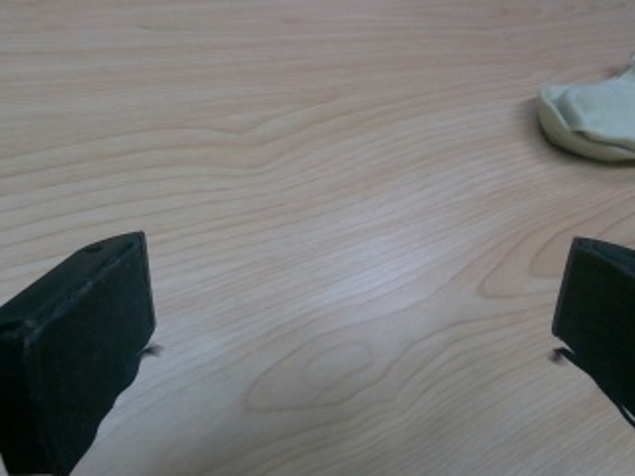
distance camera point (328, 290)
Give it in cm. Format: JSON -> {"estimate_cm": 15.5}
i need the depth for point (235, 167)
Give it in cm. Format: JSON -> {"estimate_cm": 18.9}
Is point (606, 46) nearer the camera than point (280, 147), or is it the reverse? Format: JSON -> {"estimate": "point (280, 147)"}
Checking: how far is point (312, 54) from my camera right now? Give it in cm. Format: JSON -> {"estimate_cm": 26.7}
